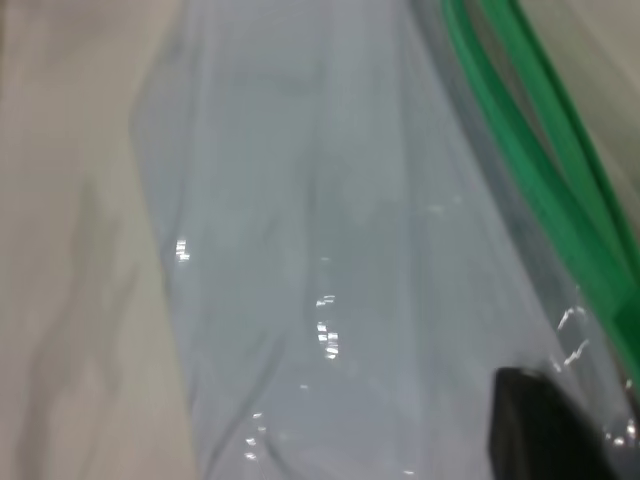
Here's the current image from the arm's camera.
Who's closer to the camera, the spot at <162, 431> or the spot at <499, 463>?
the spot at <499, 463>
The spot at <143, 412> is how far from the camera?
35.0cm
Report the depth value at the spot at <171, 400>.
32.5cm
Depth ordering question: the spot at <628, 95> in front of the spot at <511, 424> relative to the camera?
no
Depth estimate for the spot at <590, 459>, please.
9.1cm
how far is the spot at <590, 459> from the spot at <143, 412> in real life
30.1cm
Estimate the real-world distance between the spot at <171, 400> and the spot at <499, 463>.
23.7cm
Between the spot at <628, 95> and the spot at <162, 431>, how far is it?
27.3cm
